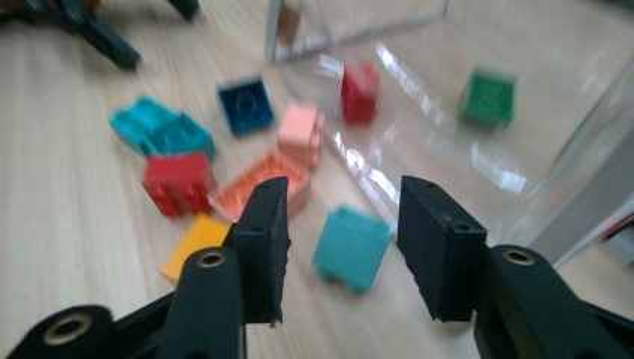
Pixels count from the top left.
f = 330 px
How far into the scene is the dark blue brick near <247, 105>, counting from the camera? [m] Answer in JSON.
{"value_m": 0.228}
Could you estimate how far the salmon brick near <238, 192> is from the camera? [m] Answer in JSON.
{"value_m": 0.179}
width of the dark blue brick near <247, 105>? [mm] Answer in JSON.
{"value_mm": 31}
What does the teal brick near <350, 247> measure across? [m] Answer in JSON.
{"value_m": 0.031}
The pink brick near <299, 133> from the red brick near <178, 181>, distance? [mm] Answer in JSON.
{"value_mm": 71}
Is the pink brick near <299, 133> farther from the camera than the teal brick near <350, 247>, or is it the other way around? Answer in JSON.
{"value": "pink brick"}
